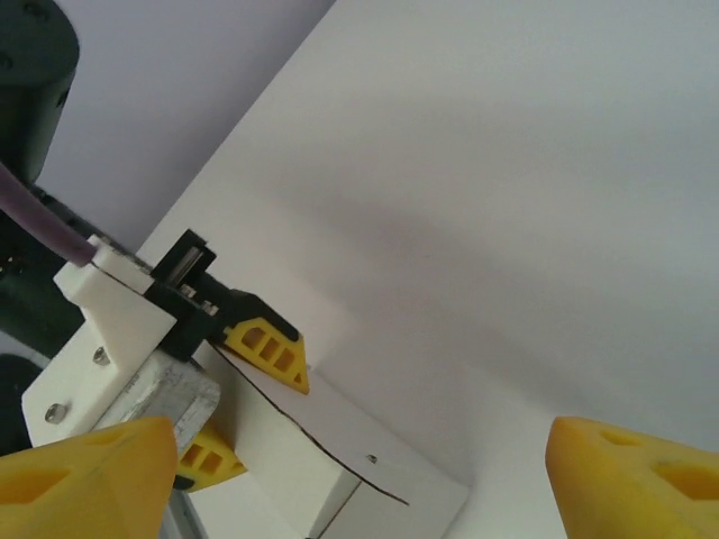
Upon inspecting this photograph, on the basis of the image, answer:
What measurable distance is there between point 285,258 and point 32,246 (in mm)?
266

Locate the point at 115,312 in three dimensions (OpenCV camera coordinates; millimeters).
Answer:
(-72, 13, 127)

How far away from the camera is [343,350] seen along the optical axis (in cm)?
33.5

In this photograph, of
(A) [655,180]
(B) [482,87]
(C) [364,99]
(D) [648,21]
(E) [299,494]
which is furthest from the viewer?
(C) [364,99]

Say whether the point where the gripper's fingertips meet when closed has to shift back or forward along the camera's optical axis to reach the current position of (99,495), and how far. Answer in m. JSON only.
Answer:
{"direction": "back", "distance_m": 0.026}

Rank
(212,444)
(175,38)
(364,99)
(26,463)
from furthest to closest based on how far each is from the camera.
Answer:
(175,38) > (364,99) > (212,444) > (26,463)

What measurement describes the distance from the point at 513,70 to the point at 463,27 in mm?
112

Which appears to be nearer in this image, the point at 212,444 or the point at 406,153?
the point at 212,444

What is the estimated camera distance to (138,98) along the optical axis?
64.6cm

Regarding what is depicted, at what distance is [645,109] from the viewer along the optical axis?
29.2 cm

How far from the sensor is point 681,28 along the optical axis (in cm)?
30.7

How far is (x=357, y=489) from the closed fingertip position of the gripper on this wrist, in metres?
0.088

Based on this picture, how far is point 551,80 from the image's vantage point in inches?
13.92

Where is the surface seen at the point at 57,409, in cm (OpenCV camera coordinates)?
(-8.6, 4.0, 12.3)

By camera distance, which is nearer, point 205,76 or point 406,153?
point 406,153

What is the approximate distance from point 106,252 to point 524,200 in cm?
26.9

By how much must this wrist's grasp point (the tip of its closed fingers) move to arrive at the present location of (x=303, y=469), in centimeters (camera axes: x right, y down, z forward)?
(-2.3, 4.2, 7.5)

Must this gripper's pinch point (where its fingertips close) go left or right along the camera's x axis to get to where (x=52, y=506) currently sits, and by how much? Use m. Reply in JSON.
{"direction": "left", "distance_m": 0.043}

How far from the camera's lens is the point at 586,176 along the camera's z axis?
0.962 ft

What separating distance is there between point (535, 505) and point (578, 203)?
0.185 m

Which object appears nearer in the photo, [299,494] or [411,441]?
[299,494]

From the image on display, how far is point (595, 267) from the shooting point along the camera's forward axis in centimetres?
26.1

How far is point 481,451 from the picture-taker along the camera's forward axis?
24.4 cm

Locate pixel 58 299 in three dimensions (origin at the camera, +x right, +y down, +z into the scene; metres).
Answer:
(-0.125, 0.012, 0.179)

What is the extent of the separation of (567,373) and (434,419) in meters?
0.082

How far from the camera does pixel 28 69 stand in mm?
135

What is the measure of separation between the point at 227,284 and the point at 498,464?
0.333 m
